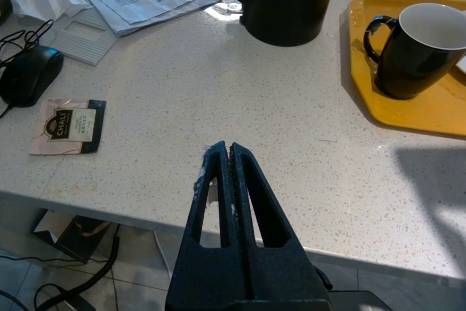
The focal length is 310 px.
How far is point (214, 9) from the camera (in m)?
0.563
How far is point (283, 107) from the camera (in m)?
0.438
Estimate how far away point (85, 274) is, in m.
1.226
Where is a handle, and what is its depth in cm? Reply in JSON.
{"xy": [381, 20], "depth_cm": 40.4}
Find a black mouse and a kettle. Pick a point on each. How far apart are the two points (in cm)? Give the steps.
Black mouse: at (31, 71), depth ~ 45.2 cm
Kettle: at (282, 17), depth ~ 46.7 cm
Gap across the image ~ 38.7 cm
Depth gap = 46.7 - 45.2 = 1.5 cm
Total distance = sqrt(gap across the image**2 + depth gap**2) = sqrt(38.7**2 + 1.5**2) = 38.7 cm
